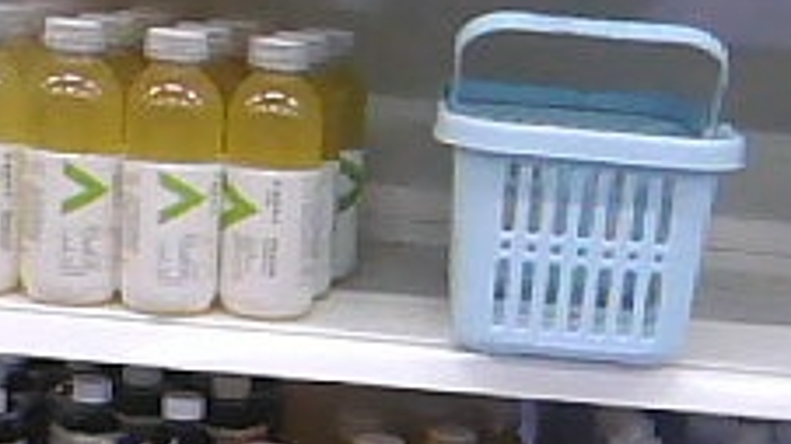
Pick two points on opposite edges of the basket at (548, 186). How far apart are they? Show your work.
True size ≈ 16.9 cm
Edges: (451, 178), (717, 200)
Apparent size = √((717 - 451)² + (200 - 178)²) = 267 px
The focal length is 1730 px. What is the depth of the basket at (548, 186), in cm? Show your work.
Depth = focal length × true size / apparent size = 1730 × 16.9 / 267 = 109.5 cm
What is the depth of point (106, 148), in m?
1.124
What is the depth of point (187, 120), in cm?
111.7
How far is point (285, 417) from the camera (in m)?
1.351
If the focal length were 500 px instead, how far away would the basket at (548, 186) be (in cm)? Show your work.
Depth = focal length × true size / apparent size = 500 × 16.9 / 267 = 31.6 cm
